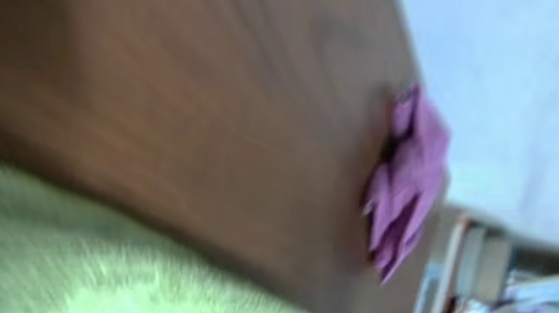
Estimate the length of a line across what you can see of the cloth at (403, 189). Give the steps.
Real size: about 17.7 cm
Edges: (379, 273), (429, 101)
Size in pixels = sqrt((429 - 379)^2 + (273 - 101)^2) = 179 px
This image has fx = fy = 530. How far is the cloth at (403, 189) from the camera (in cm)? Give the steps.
Depth = focal length * real size / size in pixels = 530 * 17.7 / 179 = 52.4 cm
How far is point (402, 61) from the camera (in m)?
0.49
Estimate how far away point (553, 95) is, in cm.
59.7
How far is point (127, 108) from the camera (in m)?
0.19
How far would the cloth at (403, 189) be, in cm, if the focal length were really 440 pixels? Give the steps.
Depth = focal length * real size / size in pixels = 440 * 17.7 / 179 = 43.5 cm
